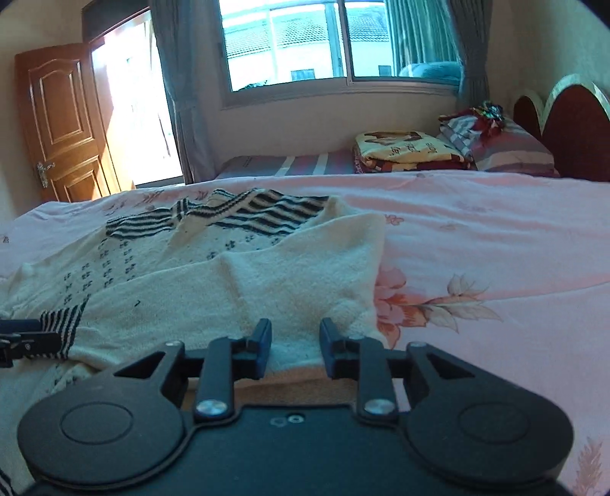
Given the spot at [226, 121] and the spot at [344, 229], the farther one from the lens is the spot at [226, 121].
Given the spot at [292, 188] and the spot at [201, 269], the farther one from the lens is the spot at [292, 188].
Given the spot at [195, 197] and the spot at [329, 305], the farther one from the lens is the spot at [195, 197].
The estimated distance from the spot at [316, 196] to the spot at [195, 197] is 21.6 centimetres.
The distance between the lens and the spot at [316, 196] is 34.2 centimetres.
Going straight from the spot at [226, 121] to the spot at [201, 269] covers 186.7 centimetres.
